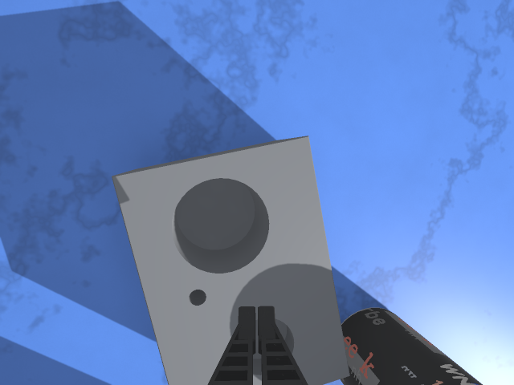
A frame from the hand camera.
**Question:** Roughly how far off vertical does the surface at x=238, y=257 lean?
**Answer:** roughly 0°

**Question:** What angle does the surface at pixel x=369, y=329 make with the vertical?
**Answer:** roughly 0°

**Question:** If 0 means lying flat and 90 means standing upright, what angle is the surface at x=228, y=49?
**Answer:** roughly 0°

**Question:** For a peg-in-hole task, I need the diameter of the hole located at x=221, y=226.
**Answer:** roughly 1.9 inches

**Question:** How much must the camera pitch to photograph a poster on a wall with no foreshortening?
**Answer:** roughly 77°

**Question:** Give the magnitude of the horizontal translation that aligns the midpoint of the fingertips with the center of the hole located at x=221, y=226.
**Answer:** roughly 1.2 inches

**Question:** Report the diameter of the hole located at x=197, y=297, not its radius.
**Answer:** roughly 0.3 inches

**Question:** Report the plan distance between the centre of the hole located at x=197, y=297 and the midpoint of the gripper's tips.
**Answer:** roughly 1.0 inches

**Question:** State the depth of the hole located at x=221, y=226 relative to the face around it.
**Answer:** roughly 1.6 inches

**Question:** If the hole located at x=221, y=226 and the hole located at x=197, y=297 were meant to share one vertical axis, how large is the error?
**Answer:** roughly 1.5 inches

